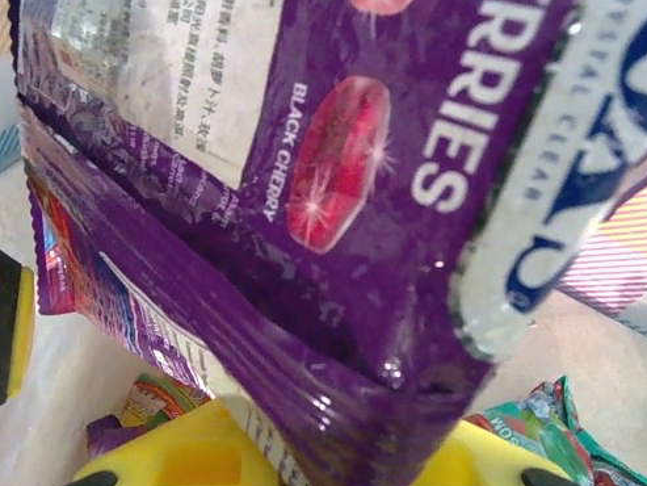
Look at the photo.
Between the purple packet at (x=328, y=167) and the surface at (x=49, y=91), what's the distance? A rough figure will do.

Roughly 2 in.

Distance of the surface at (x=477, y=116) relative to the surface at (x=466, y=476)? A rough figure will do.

Roughly 2 in.

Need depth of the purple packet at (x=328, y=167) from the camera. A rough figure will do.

Roughly 2 in.

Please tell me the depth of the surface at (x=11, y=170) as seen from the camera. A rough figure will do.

Roughly 20 in.

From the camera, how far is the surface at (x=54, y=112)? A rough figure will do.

Roughly 3 in.

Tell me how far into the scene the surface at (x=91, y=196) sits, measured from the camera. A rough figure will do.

Roughly 3 in.

